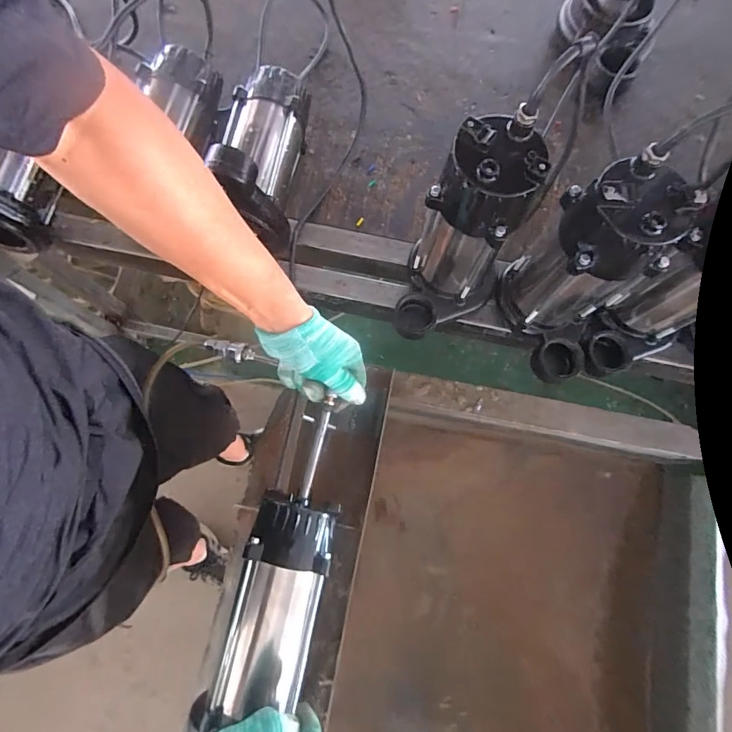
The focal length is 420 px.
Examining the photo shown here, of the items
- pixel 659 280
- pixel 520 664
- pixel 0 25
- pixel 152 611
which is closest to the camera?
pixel 0 25

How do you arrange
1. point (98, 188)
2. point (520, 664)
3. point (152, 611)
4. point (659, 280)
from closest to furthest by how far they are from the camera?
point (98, 188), point (659, 280), point (520, 664), point (152, 611)

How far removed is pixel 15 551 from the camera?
281mm

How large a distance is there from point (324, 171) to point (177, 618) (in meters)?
1.173

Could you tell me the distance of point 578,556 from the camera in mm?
637

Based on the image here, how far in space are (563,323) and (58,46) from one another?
0.532 metres

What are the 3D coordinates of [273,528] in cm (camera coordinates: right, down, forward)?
(-9.3, 16.2, 42.0)

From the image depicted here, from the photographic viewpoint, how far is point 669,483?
598mm

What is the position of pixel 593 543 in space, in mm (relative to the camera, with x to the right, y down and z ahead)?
(345, 269, 633)

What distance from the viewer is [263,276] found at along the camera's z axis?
0.404 metres

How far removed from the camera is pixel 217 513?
119.6 centimetres

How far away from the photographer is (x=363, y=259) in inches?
23.93

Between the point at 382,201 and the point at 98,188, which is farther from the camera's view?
the point at 382,201

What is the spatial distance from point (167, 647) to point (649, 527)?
47.78 inches

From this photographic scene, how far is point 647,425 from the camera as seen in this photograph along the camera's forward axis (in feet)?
1.765

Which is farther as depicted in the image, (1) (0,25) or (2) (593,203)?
(2) (593,203)

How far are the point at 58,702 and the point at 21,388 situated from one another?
4.393ft

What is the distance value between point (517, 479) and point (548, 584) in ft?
0.517

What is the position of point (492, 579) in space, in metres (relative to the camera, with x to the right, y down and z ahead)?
(0.199, 0.335, 0.656)

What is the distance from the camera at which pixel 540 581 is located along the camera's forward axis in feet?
2.104

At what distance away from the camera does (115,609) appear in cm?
57.2

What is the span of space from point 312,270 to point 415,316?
0.157 m

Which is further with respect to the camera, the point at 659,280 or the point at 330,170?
the point at 330,170
